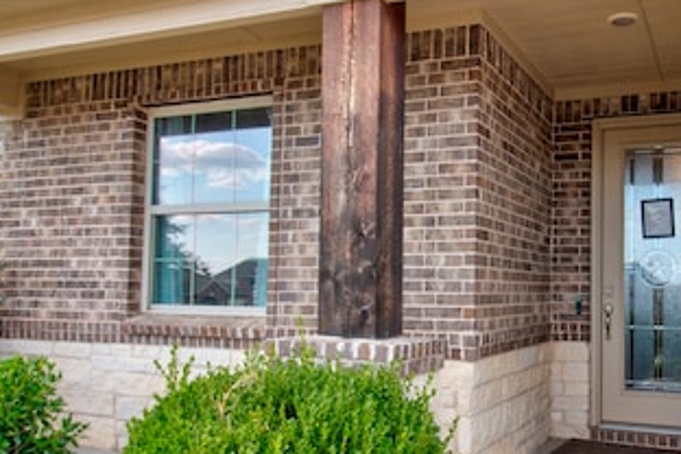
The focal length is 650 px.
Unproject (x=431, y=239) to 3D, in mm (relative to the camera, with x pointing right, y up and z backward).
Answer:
(559, -78, -3891)

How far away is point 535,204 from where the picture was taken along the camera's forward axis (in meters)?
4.67

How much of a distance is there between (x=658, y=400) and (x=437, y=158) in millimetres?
2582

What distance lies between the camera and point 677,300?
4.61 metres

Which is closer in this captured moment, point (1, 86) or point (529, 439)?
point (529, 439)

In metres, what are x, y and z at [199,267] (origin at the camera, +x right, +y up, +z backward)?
(-1.02, -0.32, -5.15)

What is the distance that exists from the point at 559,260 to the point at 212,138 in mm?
2822

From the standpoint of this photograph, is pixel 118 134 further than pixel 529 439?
Yes

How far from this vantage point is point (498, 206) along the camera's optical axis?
13.3ft

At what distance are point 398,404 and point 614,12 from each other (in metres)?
2.72

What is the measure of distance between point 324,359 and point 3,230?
12.5 ft

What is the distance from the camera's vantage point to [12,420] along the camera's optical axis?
2.90m

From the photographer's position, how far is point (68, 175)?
5.57 m

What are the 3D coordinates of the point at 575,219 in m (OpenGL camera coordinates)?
(1.85, 0.06, -4.92)

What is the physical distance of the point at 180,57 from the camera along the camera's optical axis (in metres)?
5.14

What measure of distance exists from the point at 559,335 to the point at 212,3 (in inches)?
131

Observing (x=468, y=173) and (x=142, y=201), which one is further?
(x=142, y=201)

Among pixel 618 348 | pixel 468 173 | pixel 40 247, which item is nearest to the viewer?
pixel 468 173

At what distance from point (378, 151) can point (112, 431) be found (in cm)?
327

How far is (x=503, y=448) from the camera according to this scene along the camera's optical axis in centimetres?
400

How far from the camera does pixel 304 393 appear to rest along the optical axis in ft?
7.10

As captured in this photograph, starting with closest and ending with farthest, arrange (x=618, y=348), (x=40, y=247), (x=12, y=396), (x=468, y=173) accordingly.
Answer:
(x=12, y=396), (x=468, y=173), (x=618, y=348), (x=40, y=247)

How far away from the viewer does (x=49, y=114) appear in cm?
573
